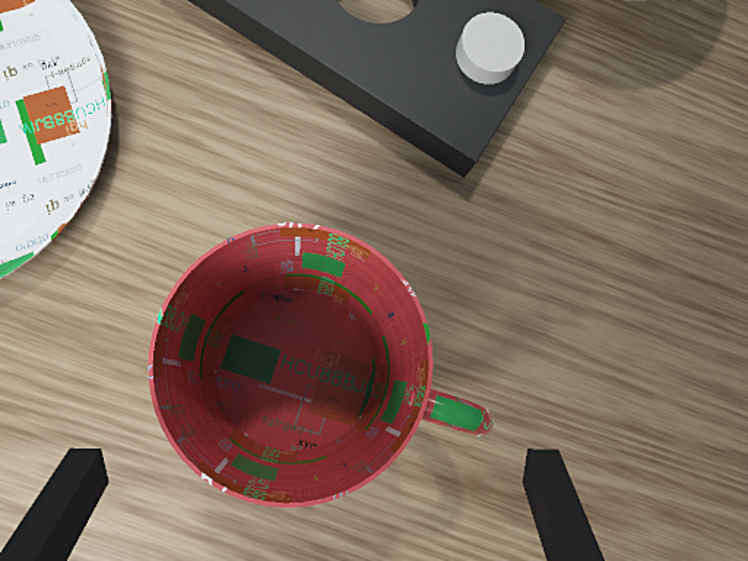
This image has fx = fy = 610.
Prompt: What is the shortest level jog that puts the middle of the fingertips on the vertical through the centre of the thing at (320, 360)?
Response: approximately 2.6 centimetres

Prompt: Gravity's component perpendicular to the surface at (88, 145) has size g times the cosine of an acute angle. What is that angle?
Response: approximately 21°

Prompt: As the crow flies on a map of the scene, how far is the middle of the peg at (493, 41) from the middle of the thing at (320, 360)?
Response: approximately 16.4 centimetres

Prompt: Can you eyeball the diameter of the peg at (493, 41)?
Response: approximately 2.8 centimetres

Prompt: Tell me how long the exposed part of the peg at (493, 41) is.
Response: approximately 1.1 centimetres

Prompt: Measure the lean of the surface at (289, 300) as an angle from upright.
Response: approximately 89°

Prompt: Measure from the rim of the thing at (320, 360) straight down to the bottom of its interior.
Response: approximately 9.1 centimetres

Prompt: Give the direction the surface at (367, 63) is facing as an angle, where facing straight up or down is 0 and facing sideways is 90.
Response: approximately 0°

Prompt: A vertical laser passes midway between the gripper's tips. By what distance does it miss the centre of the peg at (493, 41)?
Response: approximately 18.4 centimetres

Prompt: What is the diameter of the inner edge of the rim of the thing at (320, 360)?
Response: approximately 7.7 centimetres

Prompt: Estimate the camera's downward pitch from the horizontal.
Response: approximately 78°

